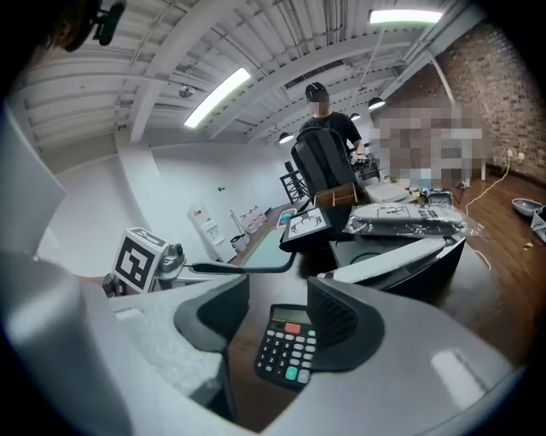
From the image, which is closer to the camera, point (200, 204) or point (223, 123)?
point (200, 204)

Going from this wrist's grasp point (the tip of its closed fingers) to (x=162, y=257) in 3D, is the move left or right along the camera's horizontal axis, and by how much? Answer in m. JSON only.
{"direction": "left", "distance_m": 0.166}

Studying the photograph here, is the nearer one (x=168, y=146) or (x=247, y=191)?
(x=168, y=146)

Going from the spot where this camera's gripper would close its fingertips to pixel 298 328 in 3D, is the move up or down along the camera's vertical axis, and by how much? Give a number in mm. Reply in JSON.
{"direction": "down", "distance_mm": 167}

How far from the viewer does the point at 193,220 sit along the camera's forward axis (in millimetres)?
2118

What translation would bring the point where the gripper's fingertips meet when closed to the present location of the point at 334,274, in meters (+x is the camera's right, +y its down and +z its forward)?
(0.114, 0.059, 0.107)

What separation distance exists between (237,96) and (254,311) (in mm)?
3402

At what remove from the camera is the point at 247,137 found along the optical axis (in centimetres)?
420.8

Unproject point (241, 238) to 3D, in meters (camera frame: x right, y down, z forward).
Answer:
(-0.774, 0.534, 2.772)

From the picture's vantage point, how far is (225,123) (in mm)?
2484

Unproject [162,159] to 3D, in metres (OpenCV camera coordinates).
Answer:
(-2.179, -1.040, 1.869)

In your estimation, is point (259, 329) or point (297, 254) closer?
point (259, 329)

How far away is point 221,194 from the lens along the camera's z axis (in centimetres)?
297.0

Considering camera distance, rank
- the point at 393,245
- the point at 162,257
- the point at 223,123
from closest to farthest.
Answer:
the point at 162,257
the point at 393,245
the point at 223,123

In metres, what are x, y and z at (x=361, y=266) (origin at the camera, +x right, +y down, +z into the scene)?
(0.152, 0.094, 0.198)

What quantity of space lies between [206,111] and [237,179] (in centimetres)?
215.8

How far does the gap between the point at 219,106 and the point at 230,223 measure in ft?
8.902

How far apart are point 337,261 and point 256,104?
3.887 m

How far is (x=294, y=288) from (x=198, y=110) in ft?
7.371

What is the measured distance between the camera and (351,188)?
54.7cm

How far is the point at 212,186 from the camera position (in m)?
2.811

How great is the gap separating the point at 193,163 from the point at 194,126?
103.9 cm

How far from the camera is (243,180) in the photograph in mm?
3741

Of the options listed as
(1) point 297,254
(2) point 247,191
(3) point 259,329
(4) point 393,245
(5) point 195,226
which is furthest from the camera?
(2) point 247,191

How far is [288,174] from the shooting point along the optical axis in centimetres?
294.6

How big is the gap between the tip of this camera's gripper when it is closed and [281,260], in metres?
0.372

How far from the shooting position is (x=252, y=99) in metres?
2.072
